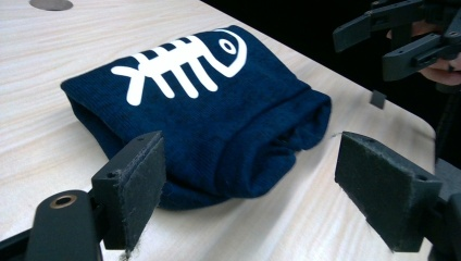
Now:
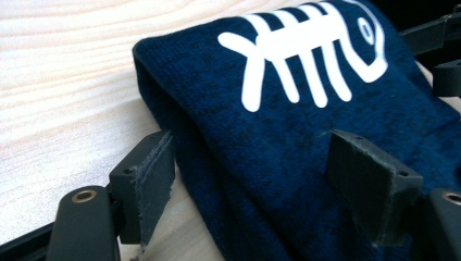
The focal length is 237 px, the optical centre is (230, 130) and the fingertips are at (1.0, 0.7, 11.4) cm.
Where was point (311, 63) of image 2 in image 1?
[181, 73]
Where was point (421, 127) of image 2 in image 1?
[270, 97]
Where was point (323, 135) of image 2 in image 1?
[197, 114]
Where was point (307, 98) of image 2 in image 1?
[181, 94]
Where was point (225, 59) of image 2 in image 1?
[115, 80]
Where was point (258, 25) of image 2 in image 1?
[139, 58]
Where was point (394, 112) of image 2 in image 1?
[249, 91]
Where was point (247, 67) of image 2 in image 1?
[131, 83]
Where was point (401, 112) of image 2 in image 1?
[254, 90]
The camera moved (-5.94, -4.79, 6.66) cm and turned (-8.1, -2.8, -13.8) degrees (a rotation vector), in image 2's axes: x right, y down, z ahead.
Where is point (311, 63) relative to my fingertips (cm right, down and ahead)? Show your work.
Same point in image 1: (181, 73)
Lens distortion: small
Without the rotation = (181, 73) rotated by (8.1, 2.8, 13.8) degrees = (210, 28)
Disparity in x = 210 - 311 = -101 px
Pixels from centre = 210 - 230 = -20 px
Depth = (focal length * move right - pixels from centre * move ahead) / disparity = (237 * (-5.94) - (-20) * 6.66) / (-101) = (-1407.78 - (-133.2)) / (-101) = -1274.58 / (-101) = 12.6 cm
Right of the camera = (x - centre x) * depth / focal length = (311 - 230) * 12.6 / 237 = 4.3 cm
Down from the camera = (y - centre y) * depth / focal length = (63 - 130) * 12.6 / 237 = -3.6 cm
From the fingertips = (right, down, depth) - fingertips = (4.3, -3.6, 12.6) - (1.0, 0.7, 11.4) = (3.3, -4.3, 1.2) cm
Between the fingers? no
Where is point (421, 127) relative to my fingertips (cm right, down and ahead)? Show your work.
Same point in image 1: (270, 97)
Lens distortion: small
Without the rotation = (270, 97) rotated by (8.1, 2.8, 13.8) degrees = (294, 74)
Disparity in x = 294 - 421 = -127 px
Pixels from centre = 294 - 230 = 64 px
Depth = (focal length * move right - pixels from centre * move ahead) / disparity = (237 * (-5.94) - 64 * 6.66) / (-127) = (-1407.78 - 426.24) / (-127) = -1834.02 / (-127) = 14.4 cm
Right of the camera = (x - centre x) * depth / focal length = (421 - 230) * 14.4 / 237 = 11.6 cm
Down from the camera = (y - centre y) * depth / focal length = (127 - 130) * 14.4 / 237 = -0.2 cm
From the fingertips = (right, down, depth) - fingertips = (11.6, -0.2, 14.4) - (1.0, 0.7, 11.4) = (10.6, -0.9, 3.0) cm
Between the fingers? no
